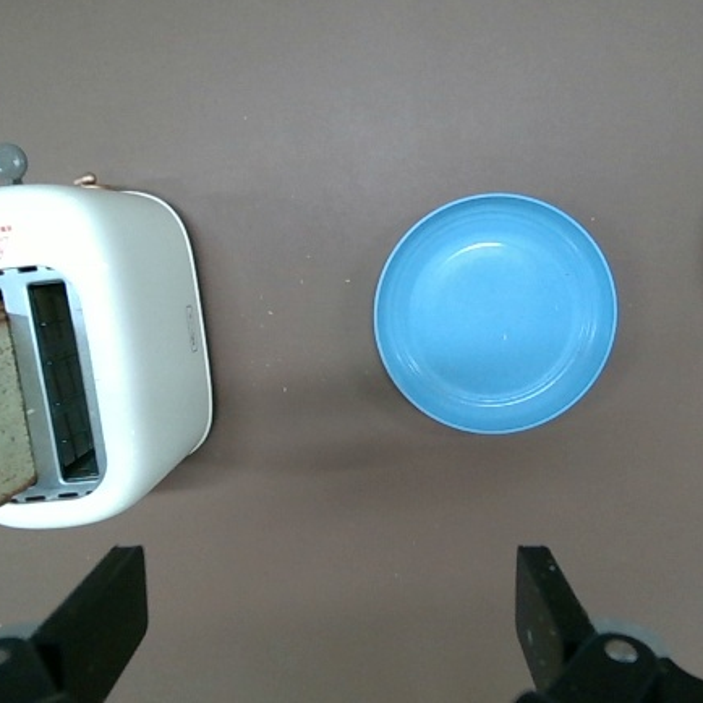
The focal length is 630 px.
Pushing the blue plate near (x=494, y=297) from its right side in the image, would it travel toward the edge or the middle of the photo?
the middle
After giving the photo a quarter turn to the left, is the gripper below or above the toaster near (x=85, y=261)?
above
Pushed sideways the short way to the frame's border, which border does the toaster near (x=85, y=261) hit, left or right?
left
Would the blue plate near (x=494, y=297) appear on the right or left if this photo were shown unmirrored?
right
